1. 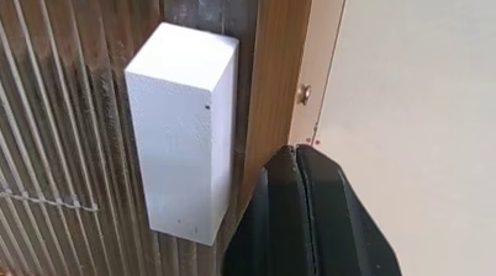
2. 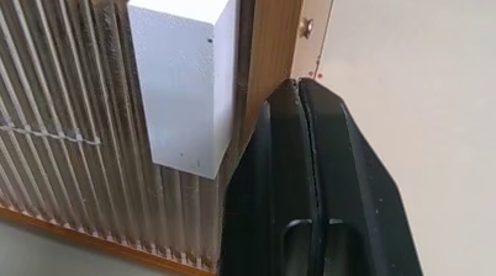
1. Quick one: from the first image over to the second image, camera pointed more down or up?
down
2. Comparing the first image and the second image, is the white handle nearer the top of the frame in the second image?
yes
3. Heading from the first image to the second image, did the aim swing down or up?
down
